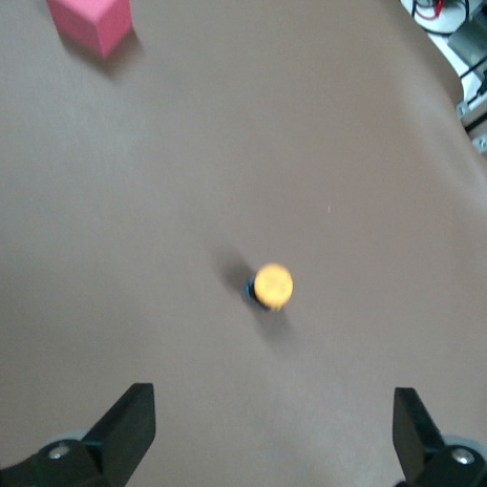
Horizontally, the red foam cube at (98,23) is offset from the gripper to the left.
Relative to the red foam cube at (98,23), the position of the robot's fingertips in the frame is lower.
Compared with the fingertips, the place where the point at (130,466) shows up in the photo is lower.
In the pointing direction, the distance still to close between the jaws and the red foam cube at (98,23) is 11.0in.
